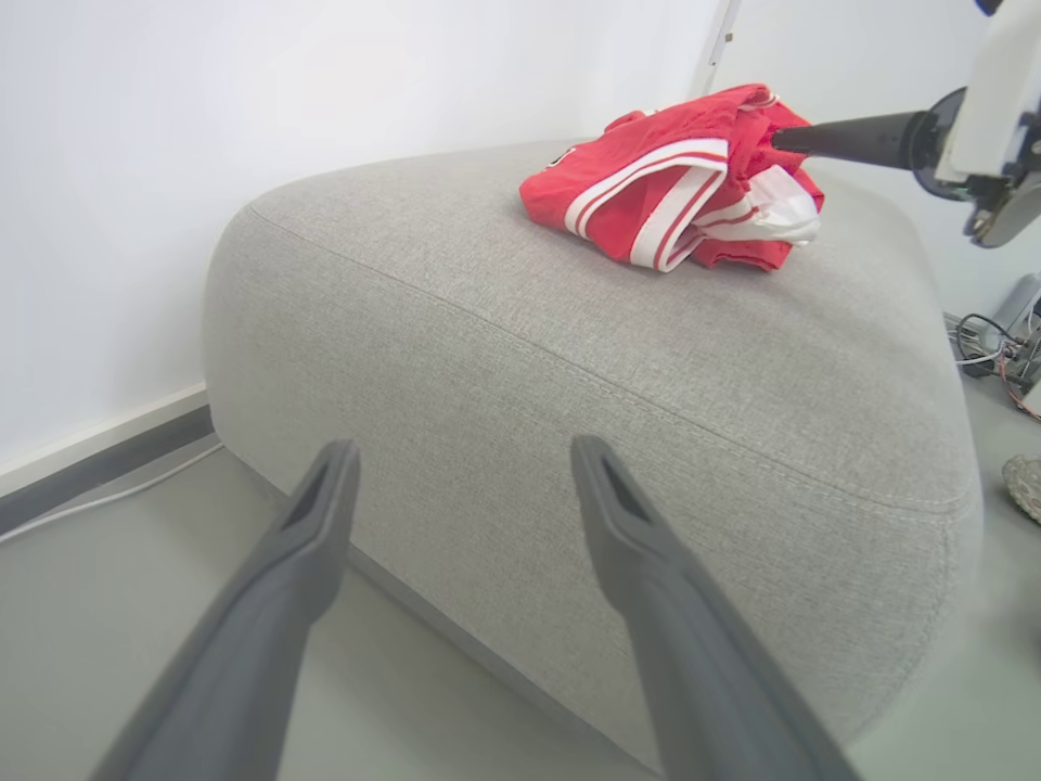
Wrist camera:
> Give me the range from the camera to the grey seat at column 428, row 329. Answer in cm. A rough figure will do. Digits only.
32
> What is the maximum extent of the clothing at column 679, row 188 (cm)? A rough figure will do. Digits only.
16
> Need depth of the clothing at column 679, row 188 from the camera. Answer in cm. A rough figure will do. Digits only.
30
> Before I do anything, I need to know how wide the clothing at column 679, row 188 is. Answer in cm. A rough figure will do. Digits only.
9
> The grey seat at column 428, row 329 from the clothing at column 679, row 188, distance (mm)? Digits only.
164
